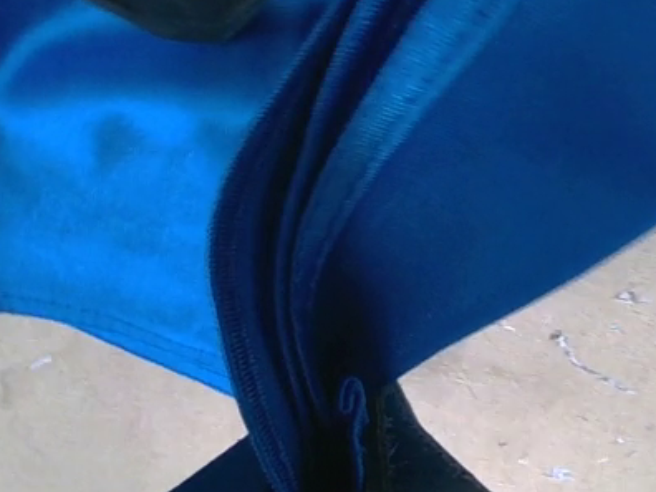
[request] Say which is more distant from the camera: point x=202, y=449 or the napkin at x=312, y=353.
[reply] Point x=202, y=449.
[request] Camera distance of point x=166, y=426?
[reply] 0.212 m.
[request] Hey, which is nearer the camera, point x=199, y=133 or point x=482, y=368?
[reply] Point x=199, y=133.
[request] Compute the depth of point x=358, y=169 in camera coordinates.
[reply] 0.118 m.
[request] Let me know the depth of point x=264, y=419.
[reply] 0.106 m.
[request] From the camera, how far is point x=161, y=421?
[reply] 0.211 m.
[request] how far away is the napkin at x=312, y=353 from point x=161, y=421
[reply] 0.106 m.
